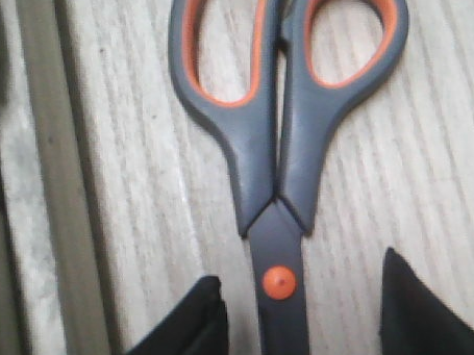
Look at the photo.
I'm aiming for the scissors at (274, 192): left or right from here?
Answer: left
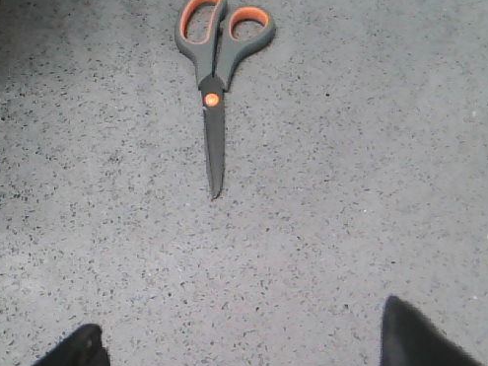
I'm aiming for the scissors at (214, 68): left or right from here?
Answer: left
